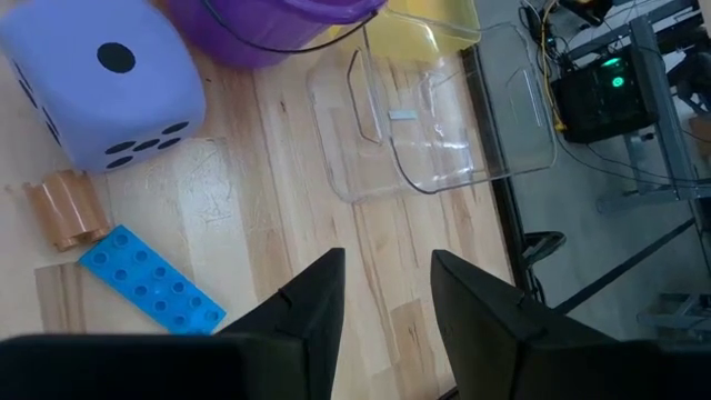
**To spot the purple die at <101, 78> near the beginning of an edge-to-edge sweep of the photo, should the sweep begin at the right or left edge?**
left

**Suppose the picture is rotated 270 degrees counterclockwise. Is the purple die at <101, 78> then in the top or bottom half?**
top

